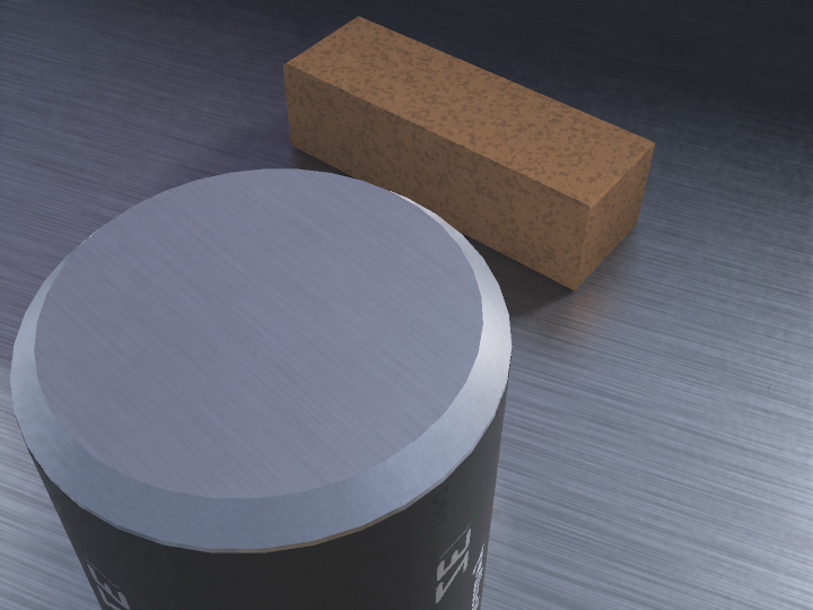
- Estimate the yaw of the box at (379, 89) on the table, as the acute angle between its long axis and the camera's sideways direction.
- 38°
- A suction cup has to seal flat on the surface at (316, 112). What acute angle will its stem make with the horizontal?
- 0°
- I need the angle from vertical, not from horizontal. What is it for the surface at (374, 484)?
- 45°
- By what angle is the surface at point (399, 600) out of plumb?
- 0°
